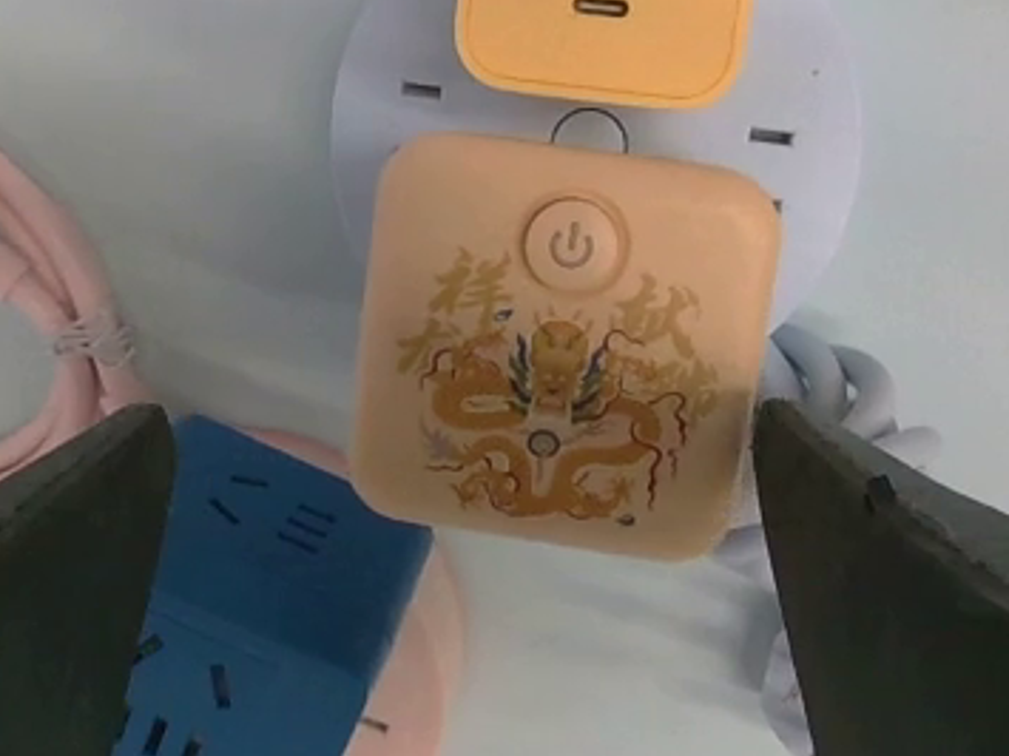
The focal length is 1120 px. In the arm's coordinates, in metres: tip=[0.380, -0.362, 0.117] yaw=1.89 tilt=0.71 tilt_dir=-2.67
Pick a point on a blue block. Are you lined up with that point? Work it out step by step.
Blue block: at (282, 589)
Spot straight below the gripper: (458, 393)
Offset right in the image ≈ -0.034 m
Offset up in the image ≈ -0.042 m
Image right, in the arm's axes = (cos(yaw), sin(yaw)) = (cos(1.89), sin(1.89)) = (-0.314, 0.949)
Image up, in the arm's axes = (-sin(yaw), cos(yaw)) = (-0.949, -0.314)
Move = offset right × image right + offset up × image up = -0.034 × (-0.314, 0.949) + (-0.042) × (-0.949, -0.314) = (0.051, -0.019) m
Target = tip + move = (0.380, -0.362) + (0.051, -0.019) = (0.431, -0.381) m
Distance to move = √(0.051² + (-0.019)²) = 0.054 m
Lined up (within 0.02 m)? 0.054 ≥ 0.02, so no
